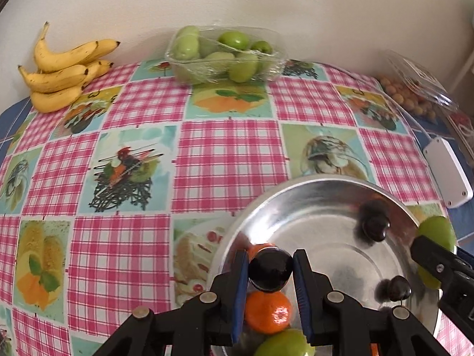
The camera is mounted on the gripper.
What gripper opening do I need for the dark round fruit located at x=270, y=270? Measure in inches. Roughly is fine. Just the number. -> 1
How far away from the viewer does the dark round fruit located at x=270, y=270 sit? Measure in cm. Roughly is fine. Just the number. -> 11
